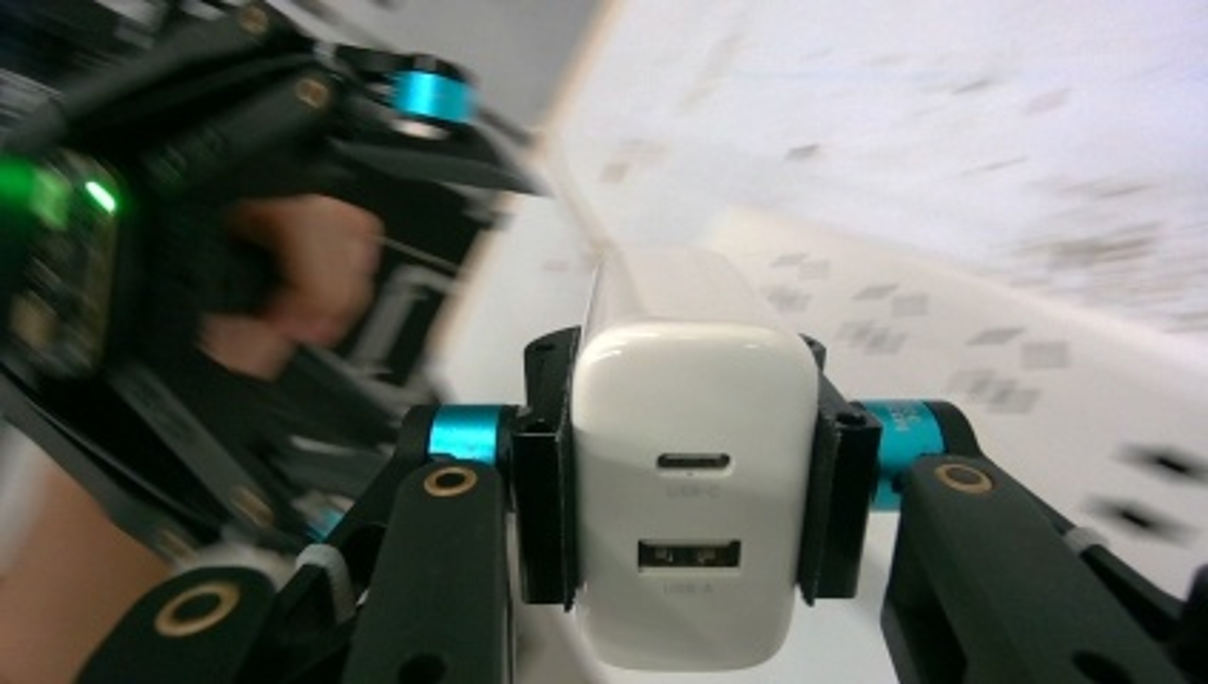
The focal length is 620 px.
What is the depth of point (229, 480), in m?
0.145
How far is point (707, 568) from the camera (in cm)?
8.3
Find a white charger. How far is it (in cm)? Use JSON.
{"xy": [693, 386], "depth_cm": 7.6}
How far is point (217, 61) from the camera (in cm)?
14.0
